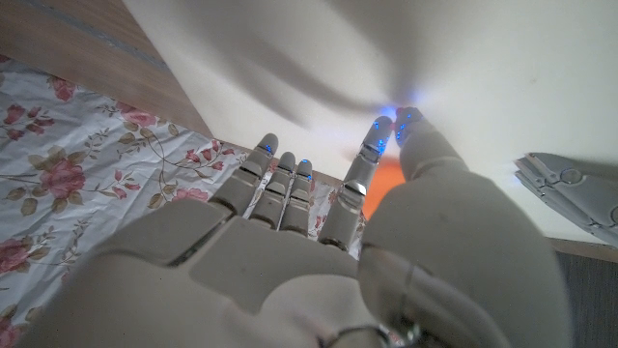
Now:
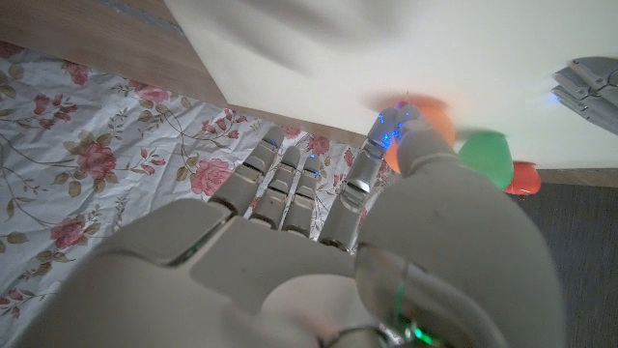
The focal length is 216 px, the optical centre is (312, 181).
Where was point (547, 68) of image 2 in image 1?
[510, 153]
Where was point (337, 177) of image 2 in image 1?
[320, 218]
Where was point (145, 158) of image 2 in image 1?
[118, 180]
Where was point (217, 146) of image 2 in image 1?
[199, 176]
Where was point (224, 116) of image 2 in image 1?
[211, 147]
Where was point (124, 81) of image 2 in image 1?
[111, 102]
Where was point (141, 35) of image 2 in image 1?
[134, 67]
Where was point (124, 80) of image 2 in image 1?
[111, 101]
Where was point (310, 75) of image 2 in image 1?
[296, 127]
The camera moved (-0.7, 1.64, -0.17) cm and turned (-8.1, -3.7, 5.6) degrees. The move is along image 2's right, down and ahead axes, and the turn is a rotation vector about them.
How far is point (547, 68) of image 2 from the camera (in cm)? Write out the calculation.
Same point in image 1: (510, 153)
Lens distortion: small, but non-square pixels can throw off triangulation
Estimated depth ≈ 14.6 cm
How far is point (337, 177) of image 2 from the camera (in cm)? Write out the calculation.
Same point in image 1: (320, 218)
Lens distortion: small
Without the rotation = (320, 218) rotated by (8.1, 3.7, -5.6) degrees = (336, 186)
Disparity in y = 186 - 177 = 9 px, too small to triangulate
Estimated depth ≈ 56.9 cm
